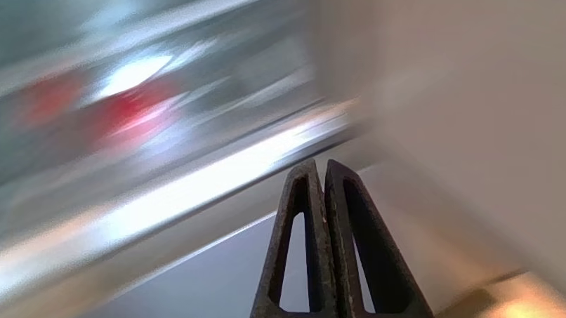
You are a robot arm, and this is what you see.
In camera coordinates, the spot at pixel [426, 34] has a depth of 377 mm.
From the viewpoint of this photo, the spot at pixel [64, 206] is 496 mm away.
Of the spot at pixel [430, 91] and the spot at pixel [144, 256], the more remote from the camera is the spot at pixel [144, 256].
